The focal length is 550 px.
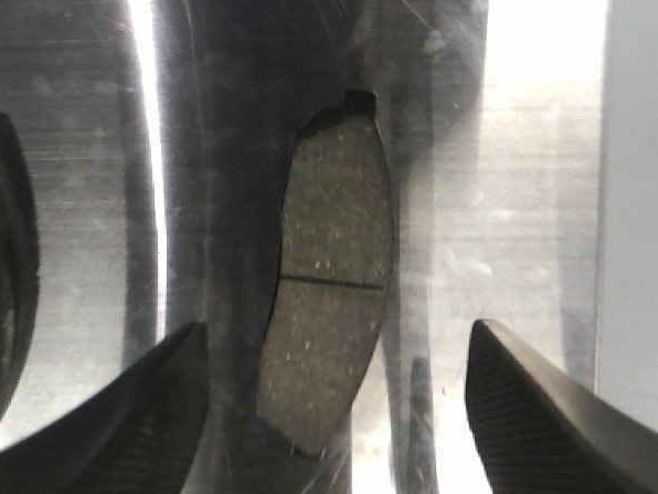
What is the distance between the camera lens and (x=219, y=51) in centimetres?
16.6

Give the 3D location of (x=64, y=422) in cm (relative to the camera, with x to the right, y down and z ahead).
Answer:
(-3.8, 2.5, 8.1)

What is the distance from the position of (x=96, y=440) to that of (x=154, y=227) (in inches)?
4.33

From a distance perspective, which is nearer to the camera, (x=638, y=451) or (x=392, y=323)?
(x=638, y=451)

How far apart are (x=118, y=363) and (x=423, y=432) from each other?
104 mm

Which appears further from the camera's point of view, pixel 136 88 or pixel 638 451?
pixel 136 88

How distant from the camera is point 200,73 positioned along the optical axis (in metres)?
0.168

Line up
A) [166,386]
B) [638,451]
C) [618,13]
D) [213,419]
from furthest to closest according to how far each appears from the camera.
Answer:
[213,419], [618,13], [166,386], [638,451]

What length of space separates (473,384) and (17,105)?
0.518 feet

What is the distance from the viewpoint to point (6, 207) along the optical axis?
0.550 ft

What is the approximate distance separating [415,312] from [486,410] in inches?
2.42

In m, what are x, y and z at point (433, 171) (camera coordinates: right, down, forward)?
(0.032, -0.023, 0.167)

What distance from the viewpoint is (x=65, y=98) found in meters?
0.172

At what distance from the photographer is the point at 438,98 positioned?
0.165 meters

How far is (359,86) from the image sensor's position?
16.5 cm

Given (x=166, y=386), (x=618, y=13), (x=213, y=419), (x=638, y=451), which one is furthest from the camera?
(x=213, y=419)

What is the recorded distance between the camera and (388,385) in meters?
0.180

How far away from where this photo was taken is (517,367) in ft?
0.328

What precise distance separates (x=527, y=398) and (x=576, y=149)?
101mm

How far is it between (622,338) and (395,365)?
2.84 inches

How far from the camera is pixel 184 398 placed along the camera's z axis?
0.105m

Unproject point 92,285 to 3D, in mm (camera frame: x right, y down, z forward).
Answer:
(-77, 13, 180)

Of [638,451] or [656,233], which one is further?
[656,233]
